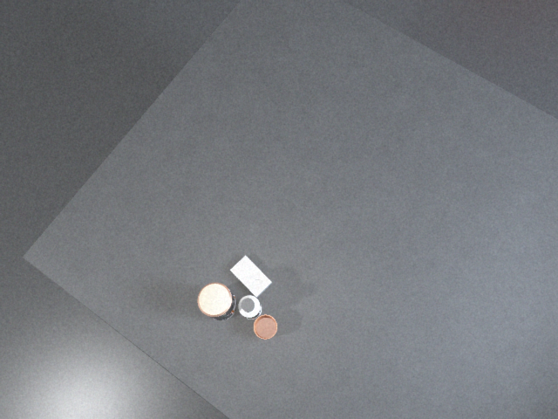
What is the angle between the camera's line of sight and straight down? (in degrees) 17
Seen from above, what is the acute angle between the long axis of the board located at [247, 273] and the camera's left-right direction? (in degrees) 46
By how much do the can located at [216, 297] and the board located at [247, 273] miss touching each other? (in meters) 0.033
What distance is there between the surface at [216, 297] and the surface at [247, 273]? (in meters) 0.128
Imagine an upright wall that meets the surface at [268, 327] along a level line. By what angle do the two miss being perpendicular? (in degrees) 0
